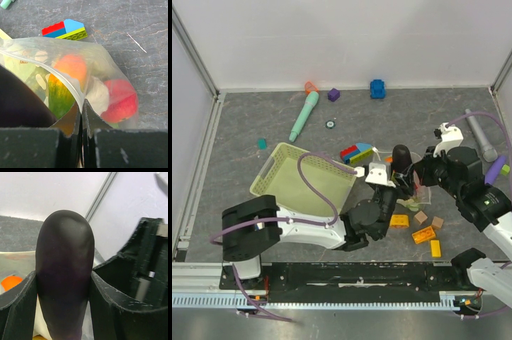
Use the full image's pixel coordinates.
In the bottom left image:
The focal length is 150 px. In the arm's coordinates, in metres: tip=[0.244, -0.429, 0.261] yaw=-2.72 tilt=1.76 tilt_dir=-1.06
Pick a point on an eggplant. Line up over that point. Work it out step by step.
Eggplant: pixel (64, 242)
Where the gripper would land: (64, 275)
Gap right in the image ≈ -0.019 m
Gap up in the image ≈ -0.016 m (as if seen from straight overhead; perspective puts the point's pixel above the landing spot)
Image right, in the arm's axes = (cos(yaw), sin(yaw)) = (cos(-2.72), sin(-2.72)) = (-0.912, -0.409)
Image up, in the arm's axes = (-sin(yaw), cos(yaw)) = (0.409, -0.912)
Move = gap right * image right + gap up * image up = -0.019 * (-0.912, -0.409) + (-0.016) * (0.409, -0.912) = (0.011, 0.022) m
New position = tip + move = (0.244, -0.429) + (0.011, 0.022) = (0.255, -0.407) m
Length of the move = sqrt(0.011^2 + 0.022^2) = 0.025 m
Lined up already (within 0.02 m)? 0.025 >= 0.02, so no
